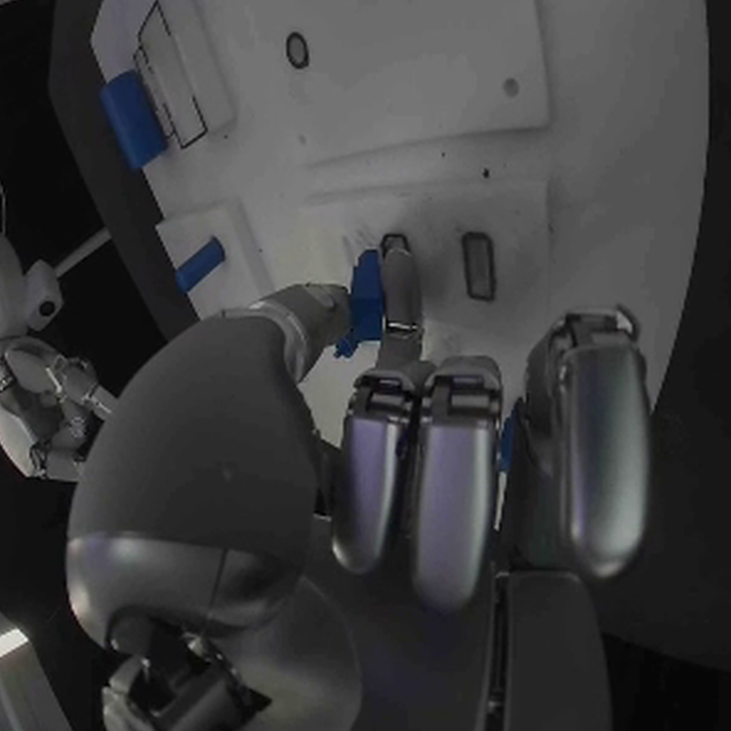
[request] What is the true 3D distance from the surface at 107,154 to the surface at 564,235? [cm]
[reply] I'd say 52 centimetres.
[request] depth of the surface at 396,11
[cm]
[reply] Roughly 9 centimetres.
[request] How far does the camera sit from the surface at 376,3? [cm]
[reply] 9 centimetres.
[request] How much more depth does the surface at 107,154 have than the surface at 428,174? [cm]
[reply] 21 centimetres farther.
